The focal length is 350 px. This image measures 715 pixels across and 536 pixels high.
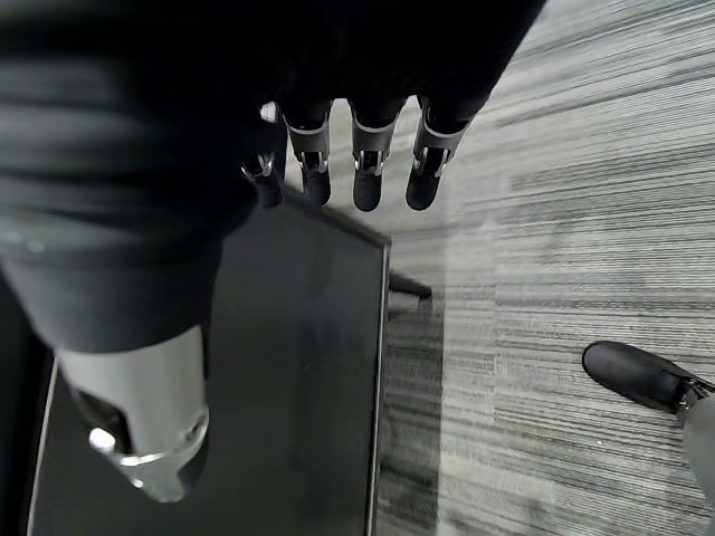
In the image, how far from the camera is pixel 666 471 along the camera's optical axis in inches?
18.03

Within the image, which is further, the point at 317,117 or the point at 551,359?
the point at 551,359

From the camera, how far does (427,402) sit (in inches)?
25.29

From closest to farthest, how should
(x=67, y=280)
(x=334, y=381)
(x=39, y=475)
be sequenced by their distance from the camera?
(x=67, y=280), (x=39, y=475), (x=334, y=381)

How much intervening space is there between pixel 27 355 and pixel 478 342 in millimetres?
589

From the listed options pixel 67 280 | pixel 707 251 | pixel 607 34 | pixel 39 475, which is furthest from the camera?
pixel 607 34

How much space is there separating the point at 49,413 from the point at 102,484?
5.3 centimetres

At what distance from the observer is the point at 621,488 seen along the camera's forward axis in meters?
0.48

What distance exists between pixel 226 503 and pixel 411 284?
461 millimetres

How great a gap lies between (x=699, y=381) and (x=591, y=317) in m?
0.14

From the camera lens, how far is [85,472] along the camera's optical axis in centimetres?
19.5

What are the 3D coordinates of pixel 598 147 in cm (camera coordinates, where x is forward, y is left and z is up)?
(55.8, -40.6, 21.8)

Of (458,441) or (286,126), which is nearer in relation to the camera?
(286,126)

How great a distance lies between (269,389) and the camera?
11.88 inches

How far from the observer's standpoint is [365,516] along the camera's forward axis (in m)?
0.42

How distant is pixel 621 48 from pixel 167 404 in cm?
79.7

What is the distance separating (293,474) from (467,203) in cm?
54.6

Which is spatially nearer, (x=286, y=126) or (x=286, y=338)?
(x=286, y=126)

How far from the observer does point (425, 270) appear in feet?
2.25

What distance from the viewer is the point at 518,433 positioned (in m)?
0.56

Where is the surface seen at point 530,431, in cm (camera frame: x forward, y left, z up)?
(54.7, -29.2, -22.7)

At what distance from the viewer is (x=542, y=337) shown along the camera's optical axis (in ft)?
1.83

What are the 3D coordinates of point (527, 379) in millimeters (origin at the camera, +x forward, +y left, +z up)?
(561, -296, -149)
